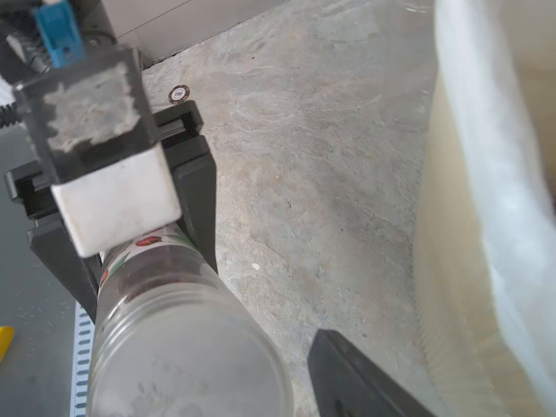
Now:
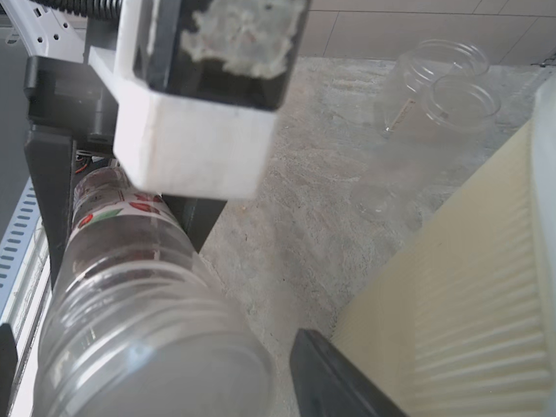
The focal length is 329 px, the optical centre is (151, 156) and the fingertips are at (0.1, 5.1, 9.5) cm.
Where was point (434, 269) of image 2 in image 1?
[446, 169]
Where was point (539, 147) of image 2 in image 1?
[441, 29]
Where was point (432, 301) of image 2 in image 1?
[454, 203]
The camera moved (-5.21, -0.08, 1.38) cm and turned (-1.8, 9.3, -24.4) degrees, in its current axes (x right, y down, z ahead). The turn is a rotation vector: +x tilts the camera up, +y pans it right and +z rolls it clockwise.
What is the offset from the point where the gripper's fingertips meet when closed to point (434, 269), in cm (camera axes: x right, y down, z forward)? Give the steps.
Same point in image 1: (446, 169)
Lens distortion: small
Without the rotation = (446, 169) rotated by (1.8, -9.3, 24.4) degrees = (336, 254)
Parallax in x = 336 − 434 = -98 px
Pixels from centre = 336 − 151 = 185 px
Depth = (focal length × move right − pixels from centre × move ahead) ÷ parallax = (329 × (-5.21) − 185 × 1.38) ÷ (-98) = (-1714.09 − 255.3) ÷ (-98) = -1969.39 ÷ (-98) = 20.1 cm
Right of the camera ≈ 17.4 cm
Down from the camera ≈ 6.4 cm
Offset = (right, down, depth) − fingertips = (17.4, 6.4, 20.1) − (0.1, 5.1, 9.5) = (17.3, 1.3, 10.6) cm
Between the fingers? no
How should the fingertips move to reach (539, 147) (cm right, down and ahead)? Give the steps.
Same point in image 1: (441, 29)
Lens distortion: small
Without the rotation = (441, 29) rotated by (1.8, -9.3, 24.4) degrees = (384, 140)
Parallax in x = 384 − 539 = -155 px
Pixels from centre = 384 − 151 = 233 px
Depth = (focal length × move right − pixels from centre × move ahead) ÷ parallax = (329 × (-5.21) − 233 × 1.38) ÷ (-155) = (-1714.09 − 321.54) ÷ (-155) = -2035.63 ÷ (-155) = 13.1 cm
Right of the camera = (x − centre x) × depth ÷ focal length = (539 − 151) × 13.1 ÷ 329 = 15.4 cm
Down from the camera = (y − centre y) × depth ÷ focal length = (147 − 156) × 13.1 ÷ 329 = -0.4 cm
Offset = (right, down, depth) − fingertips = (15.4, -0.4, 13.1) − (0.1, 5.1, 9.5) = (15.3, -5.5, 3.6) cm
Between the fingers? no
